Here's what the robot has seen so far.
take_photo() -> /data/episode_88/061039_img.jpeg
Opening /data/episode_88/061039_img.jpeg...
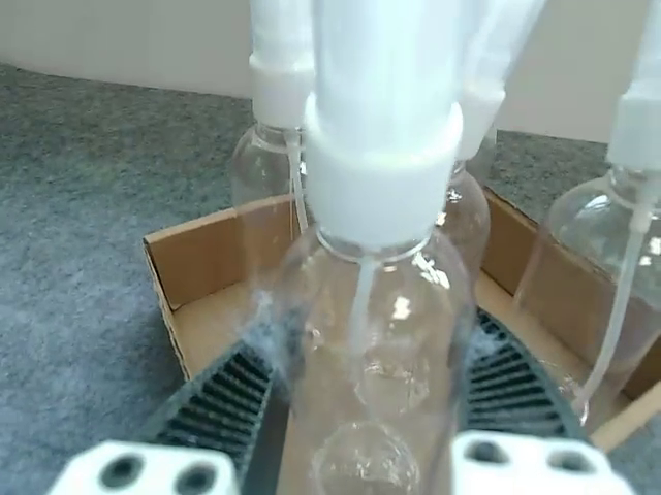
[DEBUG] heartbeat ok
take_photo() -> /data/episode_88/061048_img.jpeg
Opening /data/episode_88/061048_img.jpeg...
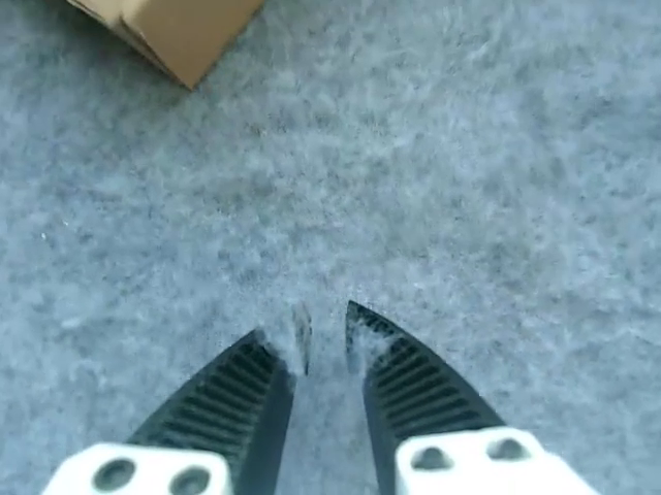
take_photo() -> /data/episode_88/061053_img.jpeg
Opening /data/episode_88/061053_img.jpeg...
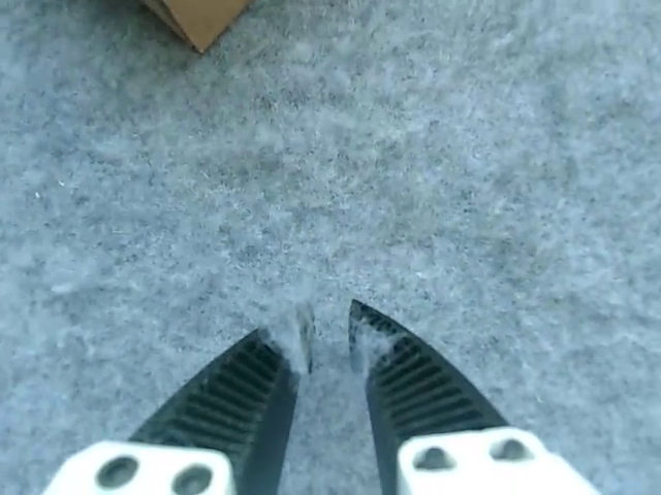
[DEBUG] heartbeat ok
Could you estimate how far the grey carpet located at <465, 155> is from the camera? About 135 mm
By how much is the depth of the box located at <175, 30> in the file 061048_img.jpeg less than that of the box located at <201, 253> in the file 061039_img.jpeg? 102 mm
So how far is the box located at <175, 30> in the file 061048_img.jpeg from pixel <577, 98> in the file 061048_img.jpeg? About 114 mm
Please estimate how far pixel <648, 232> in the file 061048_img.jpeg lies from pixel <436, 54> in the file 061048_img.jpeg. About 78 mm
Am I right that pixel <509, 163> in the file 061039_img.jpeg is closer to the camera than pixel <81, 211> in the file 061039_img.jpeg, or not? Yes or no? No
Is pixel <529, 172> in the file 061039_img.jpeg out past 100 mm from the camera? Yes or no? Yes
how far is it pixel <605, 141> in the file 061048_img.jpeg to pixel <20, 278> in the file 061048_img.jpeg About 183 mm
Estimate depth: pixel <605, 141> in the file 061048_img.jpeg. About 131 mm
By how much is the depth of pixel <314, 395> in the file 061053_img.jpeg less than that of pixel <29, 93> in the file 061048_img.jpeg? 27 mm
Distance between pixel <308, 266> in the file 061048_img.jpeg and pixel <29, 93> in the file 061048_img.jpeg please About 115 mm
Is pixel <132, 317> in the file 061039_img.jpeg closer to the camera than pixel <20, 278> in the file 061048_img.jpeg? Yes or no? No
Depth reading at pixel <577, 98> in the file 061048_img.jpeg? About 134 mm
